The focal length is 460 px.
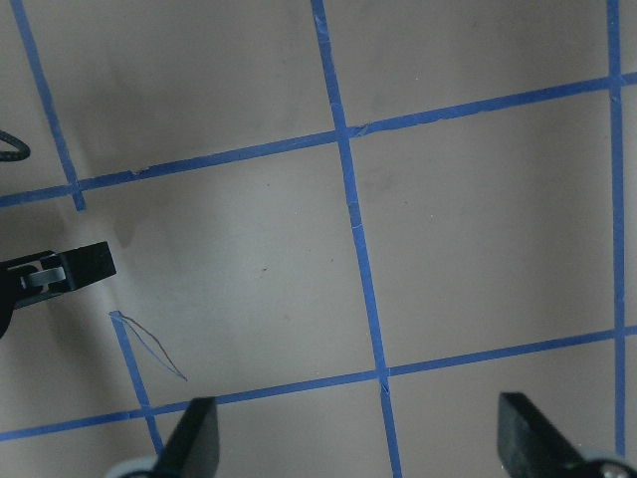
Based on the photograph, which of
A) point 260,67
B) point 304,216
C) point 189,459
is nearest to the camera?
point 189,459

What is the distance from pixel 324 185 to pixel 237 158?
0.268ft

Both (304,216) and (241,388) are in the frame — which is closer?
(304,216)

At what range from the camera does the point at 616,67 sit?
0.39 m

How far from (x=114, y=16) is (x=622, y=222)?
483mm

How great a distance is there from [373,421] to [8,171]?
0.43 meters

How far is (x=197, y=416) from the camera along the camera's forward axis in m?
0.13

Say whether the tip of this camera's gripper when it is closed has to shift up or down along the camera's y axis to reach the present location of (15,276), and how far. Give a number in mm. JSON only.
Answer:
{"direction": "up", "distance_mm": 33}

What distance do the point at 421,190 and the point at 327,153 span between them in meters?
0.09

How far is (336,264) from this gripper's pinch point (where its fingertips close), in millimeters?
280

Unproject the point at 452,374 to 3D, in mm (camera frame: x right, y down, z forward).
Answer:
(134, 138, 469)

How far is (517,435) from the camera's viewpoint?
0.13 meters

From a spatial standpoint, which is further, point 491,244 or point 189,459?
point 491,244

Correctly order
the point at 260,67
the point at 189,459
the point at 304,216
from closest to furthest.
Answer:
the point at 189,459 < the point at 260,67 < the point at 304,216

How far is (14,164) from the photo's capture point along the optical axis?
41.3cm

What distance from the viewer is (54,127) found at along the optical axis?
0.41 m

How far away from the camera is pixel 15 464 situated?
1.630ft

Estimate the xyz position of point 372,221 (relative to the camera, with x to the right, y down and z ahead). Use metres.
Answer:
(0.048, -0.016, 0.428)

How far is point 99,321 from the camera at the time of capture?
0.45m

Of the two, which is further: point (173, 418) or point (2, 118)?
point (173, 418)

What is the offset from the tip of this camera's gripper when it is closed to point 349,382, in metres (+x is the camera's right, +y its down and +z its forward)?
(0.018, 0.089, 0.312)

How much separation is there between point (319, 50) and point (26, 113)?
0.26 m

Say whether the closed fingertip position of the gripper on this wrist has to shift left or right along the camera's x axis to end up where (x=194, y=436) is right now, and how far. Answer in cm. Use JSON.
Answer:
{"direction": "left", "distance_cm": 4.5}

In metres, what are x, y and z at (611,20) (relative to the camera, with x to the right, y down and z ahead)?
(0.242, -0.182, 0.383)

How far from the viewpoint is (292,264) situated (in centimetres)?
43.8

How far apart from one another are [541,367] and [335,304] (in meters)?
0.22

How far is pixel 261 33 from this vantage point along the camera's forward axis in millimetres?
385
